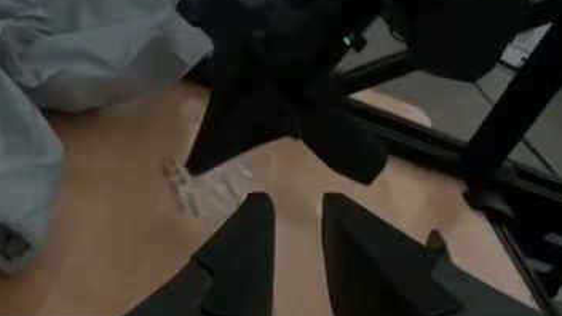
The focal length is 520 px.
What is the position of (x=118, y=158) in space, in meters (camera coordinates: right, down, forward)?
(-0.123, 0.001, 0.386)

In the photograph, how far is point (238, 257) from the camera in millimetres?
75

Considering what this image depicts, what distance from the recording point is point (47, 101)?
0.36 metres

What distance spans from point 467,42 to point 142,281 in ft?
0.74

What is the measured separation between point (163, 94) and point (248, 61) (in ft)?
0.63

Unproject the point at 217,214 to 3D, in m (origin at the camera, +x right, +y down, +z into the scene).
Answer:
(-0.047, 0.041, 0.381)

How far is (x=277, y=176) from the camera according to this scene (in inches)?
17.97

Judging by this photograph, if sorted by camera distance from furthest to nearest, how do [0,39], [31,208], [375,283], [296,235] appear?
[296,235] > [0,39] > [31,208] > [375,283]

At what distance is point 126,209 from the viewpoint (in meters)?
0.34

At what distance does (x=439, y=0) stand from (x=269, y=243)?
216mm

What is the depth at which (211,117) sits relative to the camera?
0.35m

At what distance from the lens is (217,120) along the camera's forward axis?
350mm

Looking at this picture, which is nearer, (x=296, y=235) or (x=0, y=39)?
(x=0, y=39)

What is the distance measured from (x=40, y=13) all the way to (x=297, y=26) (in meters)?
0.19

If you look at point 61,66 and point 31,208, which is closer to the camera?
point 31,208

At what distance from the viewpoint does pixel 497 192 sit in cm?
61.1

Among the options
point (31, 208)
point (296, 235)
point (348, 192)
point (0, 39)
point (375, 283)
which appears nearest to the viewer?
point (375, 283)

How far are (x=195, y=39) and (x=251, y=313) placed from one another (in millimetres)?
381

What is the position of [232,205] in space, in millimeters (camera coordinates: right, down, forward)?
(-38, 36, 397)

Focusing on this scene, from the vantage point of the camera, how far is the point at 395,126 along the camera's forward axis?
62.8 cm

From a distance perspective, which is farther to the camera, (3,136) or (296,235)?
(296,235)

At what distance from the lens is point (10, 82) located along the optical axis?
0.30 metres

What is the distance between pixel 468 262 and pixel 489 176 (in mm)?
175
